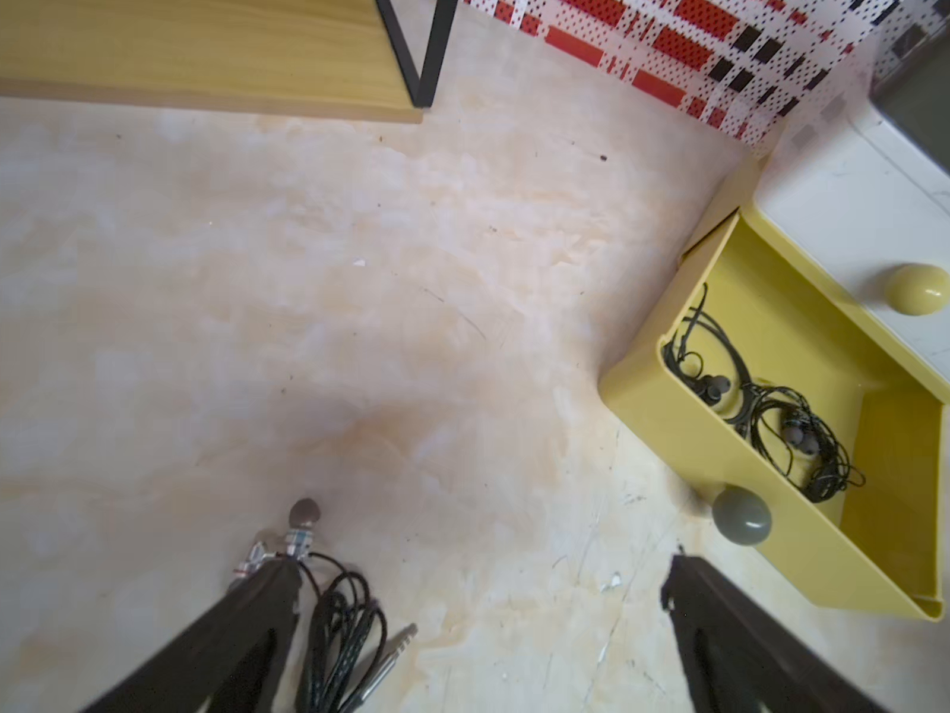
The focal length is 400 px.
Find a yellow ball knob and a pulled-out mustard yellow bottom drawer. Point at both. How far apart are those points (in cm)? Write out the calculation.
Yellow ball knob: at (921, 286), depth ≈ 22.9 cm
Pulled-out mustard yellow bottom drawer: at (779, 318), depth ≈ 33.9 cm
Difference in the image plane ≈ 0.9 cm
Depth difference = 33.9 - 22.9 = 11.0 cm
Total distance = sqrt(difference in the image plane^2 + depth difference^2) = sqrt(0.9^2 + 11.0^2) = 11.0 cm
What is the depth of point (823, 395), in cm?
32.4
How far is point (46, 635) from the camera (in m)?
0.140
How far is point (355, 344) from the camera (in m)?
0.220
